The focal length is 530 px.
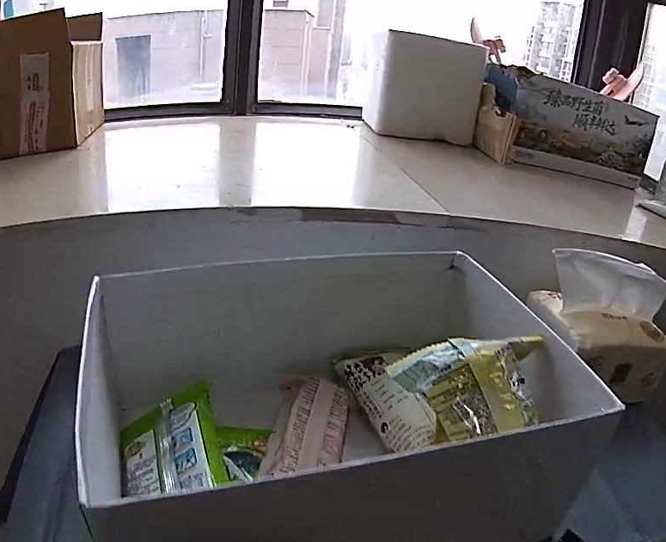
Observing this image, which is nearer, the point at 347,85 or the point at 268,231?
the point at 268,231

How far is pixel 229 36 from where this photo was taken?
88.3 centimetres

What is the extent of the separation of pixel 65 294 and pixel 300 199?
0.233 m

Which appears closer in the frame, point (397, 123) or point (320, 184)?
point (320, 184)

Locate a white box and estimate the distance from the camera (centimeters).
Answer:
[340,540], 22.5 centimeters

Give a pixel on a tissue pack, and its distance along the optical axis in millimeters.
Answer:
[602, 334], 428 millimeters

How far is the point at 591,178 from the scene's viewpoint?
845mm

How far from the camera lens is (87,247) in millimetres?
436

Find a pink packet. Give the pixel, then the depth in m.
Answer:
(308, 424), 0.344 m

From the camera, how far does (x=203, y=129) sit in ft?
2.583

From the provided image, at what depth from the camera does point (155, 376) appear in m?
0.380

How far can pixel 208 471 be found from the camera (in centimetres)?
28.3

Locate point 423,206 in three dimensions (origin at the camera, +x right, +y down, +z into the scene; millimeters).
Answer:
(86, -66, 511)

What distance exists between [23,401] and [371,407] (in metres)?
0.373

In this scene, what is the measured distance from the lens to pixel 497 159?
30.64 inches

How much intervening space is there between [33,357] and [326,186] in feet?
1.109

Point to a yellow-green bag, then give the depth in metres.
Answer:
(461, 390), 0.298 metres

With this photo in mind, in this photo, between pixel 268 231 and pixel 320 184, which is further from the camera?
pixel 320 184

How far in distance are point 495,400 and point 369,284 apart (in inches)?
6.06

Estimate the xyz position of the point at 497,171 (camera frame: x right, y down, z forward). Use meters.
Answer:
(0.228, -0.150, 0.718)

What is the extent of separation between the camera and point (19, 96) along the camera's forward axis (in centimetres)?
63.3
